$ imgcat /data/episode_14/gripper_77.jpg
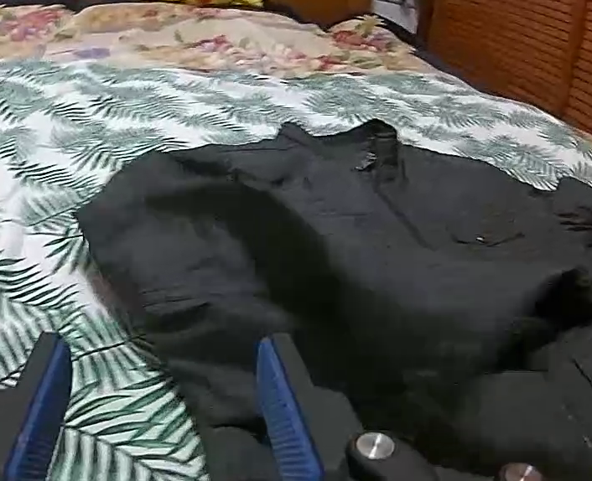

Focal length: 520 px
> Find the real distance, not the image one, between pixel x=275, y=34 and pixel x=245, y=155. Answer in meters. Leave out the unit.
1.014
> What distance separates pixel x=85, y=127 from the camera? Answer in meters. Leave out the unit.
0.642
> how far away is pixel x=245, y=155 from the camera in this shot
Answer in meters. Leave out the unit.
0.559
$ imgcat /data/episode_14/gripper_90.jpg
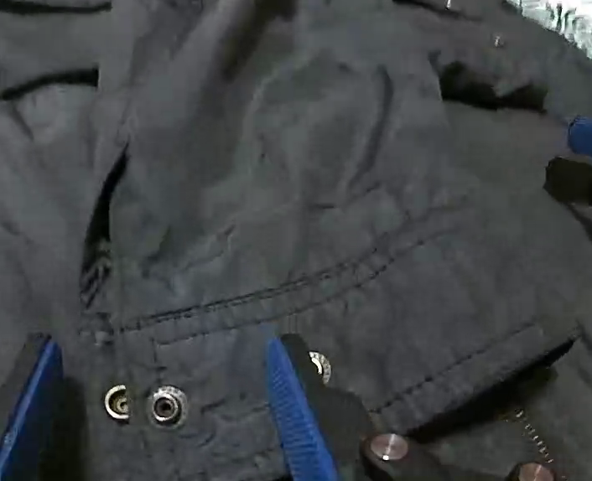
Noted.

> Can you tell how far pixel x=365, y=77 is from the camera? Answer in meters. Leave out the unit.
0.185
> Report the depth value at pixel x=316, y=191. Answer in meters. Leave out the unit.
0.153
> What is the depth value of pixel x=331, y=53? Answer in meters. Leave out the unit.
0.196
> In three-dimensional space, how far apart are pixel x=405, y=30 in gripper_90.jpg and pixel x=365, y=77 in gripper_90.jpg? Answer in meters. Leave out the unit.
0.042
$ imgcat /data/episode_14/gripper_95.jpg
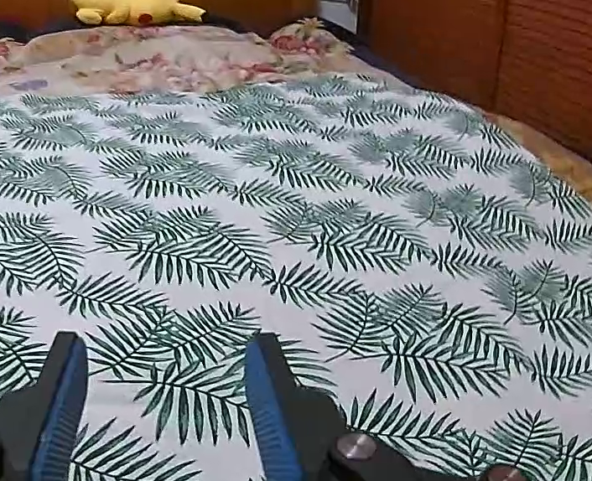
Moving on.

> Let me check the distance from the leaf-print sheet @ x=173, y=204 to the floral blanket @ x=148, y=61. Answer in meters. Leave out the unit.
0.923
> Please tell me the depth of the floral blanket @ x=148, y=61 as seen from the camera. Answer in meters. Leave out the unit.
1.396
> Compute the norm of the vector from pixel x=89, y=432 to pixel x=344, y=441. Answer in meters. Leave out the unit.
0.302
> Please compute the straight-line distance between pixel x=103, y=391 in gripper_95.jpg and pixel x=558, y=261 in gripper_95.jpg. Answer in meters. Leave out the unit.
0.573
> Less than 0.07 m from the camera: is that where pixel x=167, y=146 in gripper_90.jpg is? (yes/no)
No
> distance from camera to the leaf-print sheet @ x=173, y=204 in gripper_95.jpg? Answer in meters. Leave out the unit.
0.650
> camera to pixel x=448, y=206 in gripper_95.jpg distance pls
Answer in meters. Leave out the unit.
0.732
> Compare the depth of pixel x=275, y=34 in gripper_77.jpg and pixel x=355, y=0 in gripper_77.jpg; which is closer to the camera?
pixel x=275, y=34 in gripper_77.jpg
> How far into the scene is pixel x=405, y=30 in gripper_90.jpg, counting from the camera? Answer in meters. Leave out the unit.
0.205
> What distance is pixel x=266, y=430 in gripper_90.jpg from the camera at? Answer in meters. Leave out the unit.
0.115
